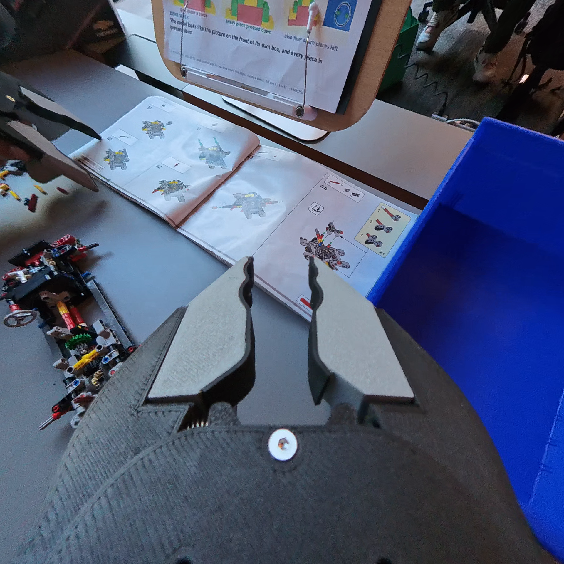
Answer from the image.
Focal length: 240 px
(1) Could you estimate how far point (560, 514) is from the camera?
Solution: Roughly 7.0 in.
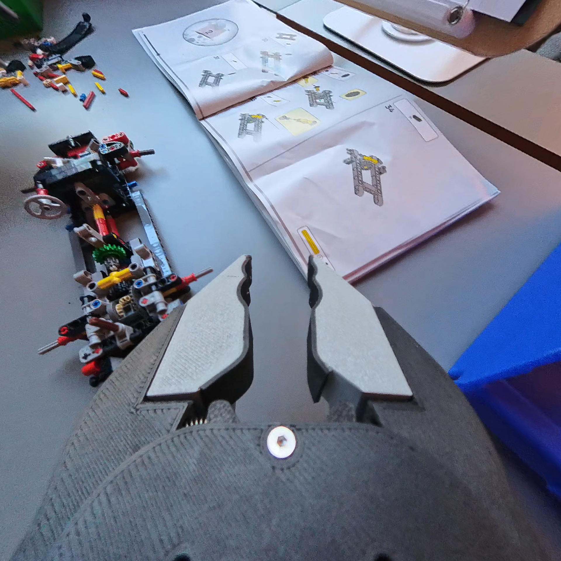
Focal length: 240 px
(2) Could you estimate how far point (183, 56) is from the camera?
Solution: Roughly 13.0 in.
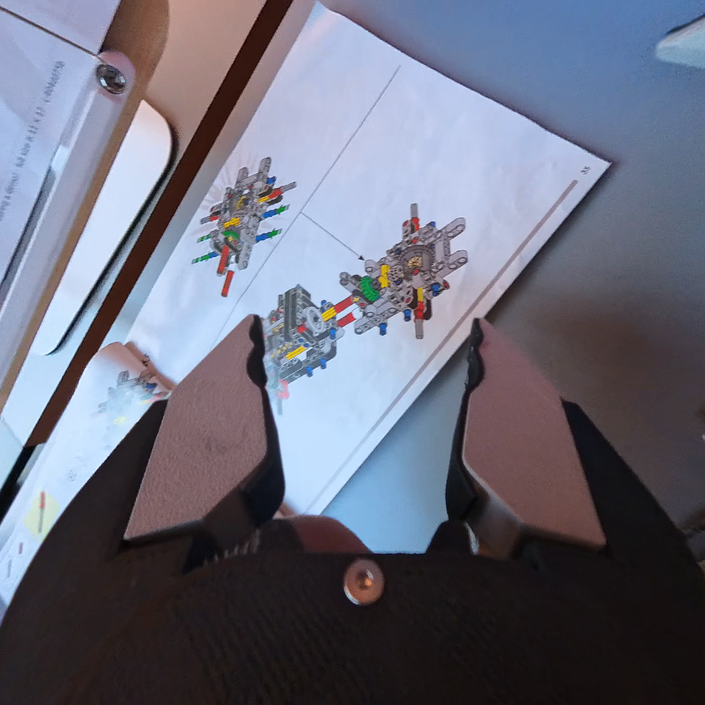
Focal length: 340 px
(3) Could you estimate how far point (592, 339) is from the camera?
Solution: Roughly 6.2 in.
